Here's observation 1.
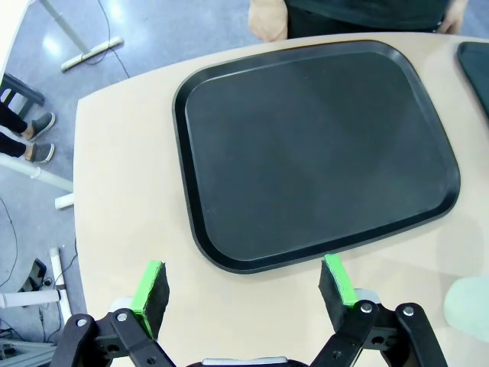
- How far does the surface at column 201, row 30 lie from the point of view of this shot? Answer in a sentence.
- The distance from the camera to the surface at column 201, row 30 is 140 cm.
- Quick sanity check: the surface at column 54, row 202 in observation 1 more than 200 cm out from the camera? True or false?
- False.
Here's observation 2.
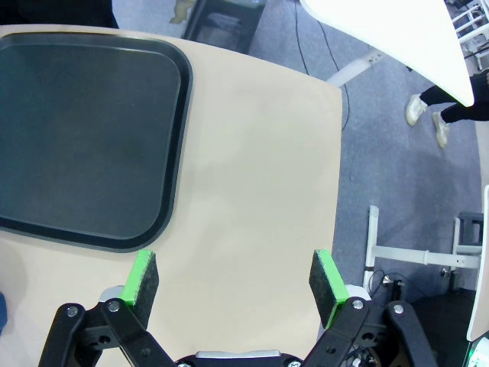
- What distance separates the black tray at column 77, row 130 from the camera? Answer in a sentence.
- From the viewpoint of this photo, the black tray at column 77, row 130 is 28 cm away.
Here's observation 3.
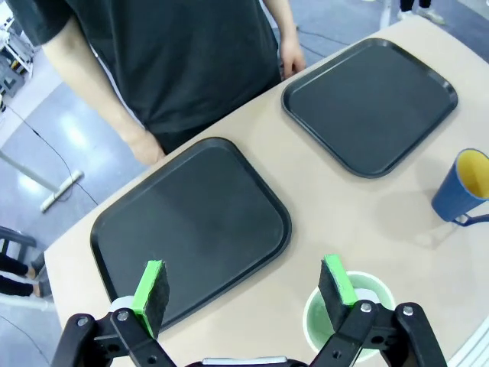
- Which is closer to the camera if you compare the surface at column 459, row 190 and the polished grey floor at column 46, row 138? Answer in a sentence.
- Of the surface at column 459, row 190 and the polished grey floor at column 46, row 138, nearest the camera position is the surface at column 459, row 190.
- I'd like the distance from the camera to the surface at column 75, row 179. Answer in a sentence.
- The surface at column 75, row 179 sits 172 cm from the camera.
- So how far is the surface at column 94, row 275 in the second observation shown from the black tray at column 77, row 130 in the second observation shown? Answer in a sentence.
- The estimated distance from the black tray at column 77, row 130 in the second observation shown to the surface at column 94, row 275 in the second observation shown is 17 cm.
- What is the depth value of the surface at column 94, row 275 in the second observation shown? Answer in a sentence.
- The distance between the lens and the surface at column 94, row 275 in the second observation shown is 28 cm.
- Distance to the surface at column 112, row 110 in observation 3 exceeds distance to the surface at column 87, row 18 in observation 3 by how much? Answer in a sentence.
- The additional distance from the camera to the surface at column 112, row 110 in observation 3, beyond the surface at column 87, row 18 in observation 3, is 19 cm.
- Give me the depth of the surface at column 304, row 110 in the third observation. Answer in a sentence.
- From where the picture was taken, the surface at column 304, row 110 in the third observation is about 51 cm away.
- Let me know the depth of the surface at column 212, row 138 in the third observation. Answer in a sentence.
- The camera depth at the surface at column 212, row 138 in the third observation is 52 cm.
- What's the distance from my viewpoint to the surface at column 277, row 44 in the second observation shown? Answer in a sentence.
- From where the picture was taken, the surface at column 277, row 44 in the second observation shown is about 132 cm away.
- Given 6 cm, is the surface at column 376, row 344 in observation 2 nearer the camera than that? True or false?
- False.
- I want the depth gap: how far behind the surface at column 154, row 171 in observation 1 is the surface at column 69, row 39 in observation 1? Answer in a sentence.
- Along the optical axis, the surface at column 69, row 39 in observation 1 is offset behind the surface at column 154, row 171 in observation 1 by 120 cm.
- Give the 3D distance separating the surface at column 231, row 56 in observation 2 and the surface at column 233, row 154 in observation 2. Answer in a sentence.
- A straight line from the surface at column 231, row 56 in observation 2 to the surface at column 233, row 154 in observation 2 would be 14 cm long.
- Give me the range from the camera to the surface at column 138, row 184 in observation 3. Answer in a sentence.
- The image puts the surface at column 138, row 184 in observation 3 at a depth of 51 cm.
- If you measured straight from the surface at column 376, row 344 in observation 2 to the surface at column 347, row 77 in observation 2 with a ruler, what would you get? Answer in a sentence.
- A string stretched from the surface at column 376, row 344 in observation 2 to the surface at column 347, row 77 in observation 2 would measure 82 cm.
